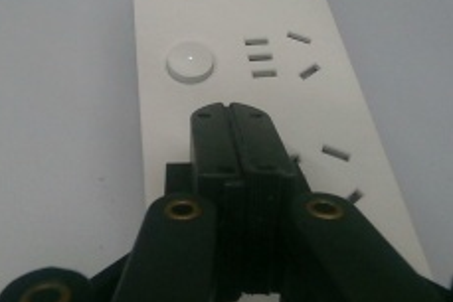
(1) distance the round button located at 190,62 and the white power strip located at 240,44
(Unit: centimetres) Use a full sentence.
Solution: Between the round button located at 190,62 and the white power strip located at 240,44, the distance is 1.8 cm.
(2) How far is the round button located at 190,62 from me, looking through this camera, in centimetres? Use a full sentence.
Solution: The round button located at 190,62 lies at roughly 12.8 cm from the camera.
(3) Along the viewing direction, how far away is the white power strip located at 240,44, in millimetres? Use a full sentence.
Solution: Seen from the camera, the white power strip located at 240,44 lies at a depth of 134 mm.
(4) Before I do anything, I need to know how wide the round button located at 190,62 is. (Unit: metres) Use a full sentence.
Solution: The span of the round button located at 190,62 from edge to edge is 0.014 m.
